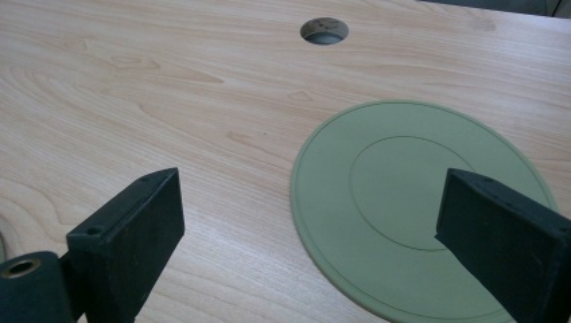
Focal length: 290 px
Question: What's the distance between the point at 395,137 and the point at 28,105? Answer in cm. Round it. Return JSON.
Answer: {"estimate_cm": 32}

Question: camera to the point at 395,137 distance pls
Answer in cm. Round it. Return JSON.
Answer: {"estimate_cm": 21}

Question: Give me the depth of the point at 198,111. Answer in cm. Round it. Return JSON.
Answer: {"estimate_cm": 25}

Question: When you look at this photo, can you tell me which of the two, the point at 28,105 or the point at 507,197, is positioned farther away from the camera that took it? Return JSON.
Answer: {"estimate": "point at 28,105"}

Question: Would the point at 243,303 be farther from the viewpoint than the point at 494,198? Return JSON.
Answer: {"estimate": true}

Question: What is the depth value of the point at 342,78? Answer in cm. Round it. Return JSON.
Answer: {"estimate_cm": 26}

